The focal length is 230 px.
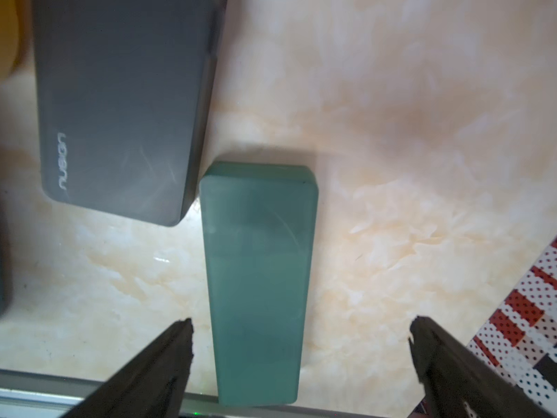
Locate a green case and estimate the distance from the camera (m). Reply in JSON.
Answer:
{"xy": [260, 275], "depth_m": 0.155}

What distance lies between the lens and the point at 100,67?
11.3 centimetres

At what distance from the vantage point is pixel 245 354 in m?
0.18

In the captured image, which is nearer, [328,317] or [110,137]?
[110,137]

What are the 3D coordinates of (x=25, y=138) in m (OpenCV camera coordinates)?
(-0.143, -0.038, 0.147)

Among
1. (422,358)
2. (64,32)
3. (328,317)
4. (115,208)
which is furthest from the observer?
(328,317)

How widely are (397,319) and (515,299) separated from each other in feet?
0.58

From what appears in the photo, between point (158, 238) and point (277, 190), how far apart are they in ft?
0.32

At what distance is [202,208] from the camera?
0.14 m

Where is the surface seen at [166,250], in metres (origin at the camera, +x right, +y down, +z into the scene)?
(-0.079, 0.028, 0.178)

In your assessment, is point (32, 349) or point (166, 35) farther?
point (32, 349)

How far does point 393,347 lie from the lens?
8.99 inches

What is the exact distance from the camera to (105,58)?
0.11m

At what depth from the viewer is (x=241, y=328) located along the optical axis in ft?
0.57

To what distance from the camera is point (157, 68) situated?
0.372 ft

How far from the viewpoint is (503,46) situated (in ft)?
0.43

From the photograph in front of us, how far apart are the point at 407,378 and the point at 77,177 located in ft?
1.09
